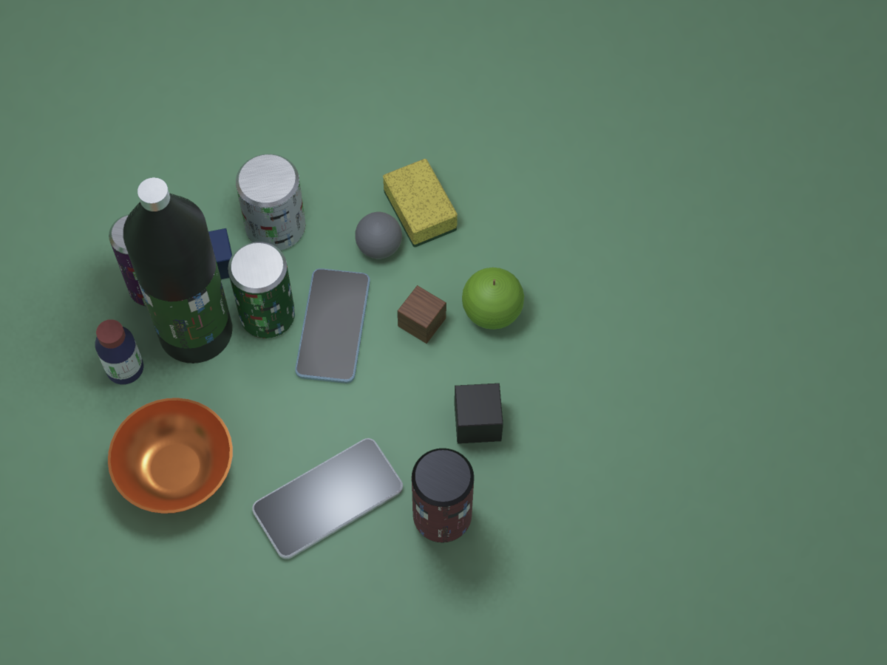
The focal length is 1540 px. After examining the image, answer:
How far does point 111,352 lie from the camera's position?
68.17 inches

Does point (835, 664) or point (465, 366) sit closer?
point (835, 664)

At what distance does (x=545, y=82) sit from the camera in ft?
6.541

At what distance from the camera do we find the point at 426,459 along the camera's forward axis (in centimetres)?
162.4

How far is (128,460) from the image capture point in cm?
173.8

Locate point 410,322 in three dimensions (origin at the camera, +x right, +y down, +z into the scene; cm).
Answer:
(-3.8, -1.2, 179.9)

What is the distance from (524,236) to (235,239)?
13.94 inches

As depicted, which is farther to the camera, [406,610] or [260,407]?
[260,407]

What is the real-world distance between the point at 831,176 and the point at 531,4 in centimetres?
45.8

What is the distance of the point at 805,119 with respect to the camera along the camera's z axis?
197.0 cm

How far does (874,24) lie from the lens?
2.039 metres

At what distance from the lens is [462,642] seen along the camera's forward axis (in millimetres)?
1660

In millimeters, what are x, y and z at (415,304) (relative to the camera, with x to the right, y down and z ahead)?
(-32, -32, 1799)

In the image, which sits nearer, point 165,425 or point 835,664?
point 835,664

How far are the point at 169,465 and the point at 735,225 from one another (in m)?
0.743

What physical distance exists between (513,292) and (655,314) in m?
0.183

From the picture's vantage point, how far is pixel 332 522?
1.713m
